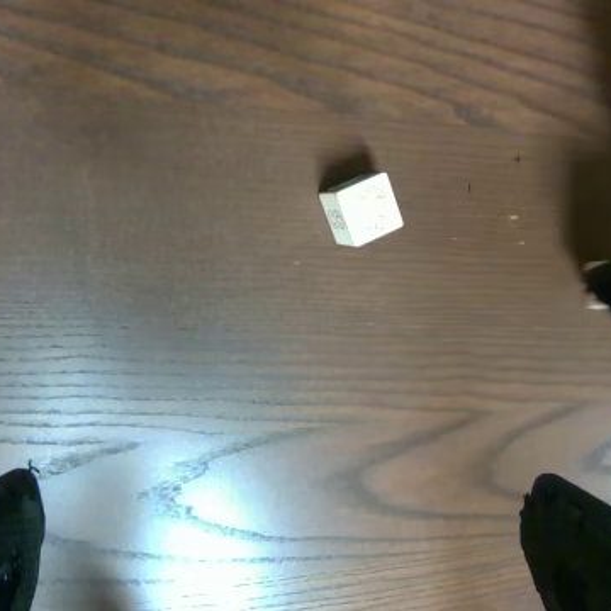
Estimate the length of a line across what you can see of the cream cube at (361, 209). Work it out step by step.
Actual span ~ 3.2 cm
Endpoints: (350, 180), (373, 238)
Apparent span = sqrt((373 - 350)**2 + (238 - 180)**2) = 62 px
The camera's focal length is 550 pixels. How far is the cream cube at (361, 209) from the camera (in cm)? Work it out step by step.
Distance = focal length * actual span / apparent span = 550 * 3.2 / 62 = 28.4 cm
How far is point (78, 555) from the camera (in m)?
0.30
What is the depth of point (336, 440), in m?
0.33
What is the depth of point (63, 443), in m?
0.29
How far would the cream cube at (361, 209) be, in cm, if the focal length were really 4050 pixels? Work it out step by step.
Distance = focal length * actual span / apparent span = 4050 * 3.2 / 62 = 209.0 cm
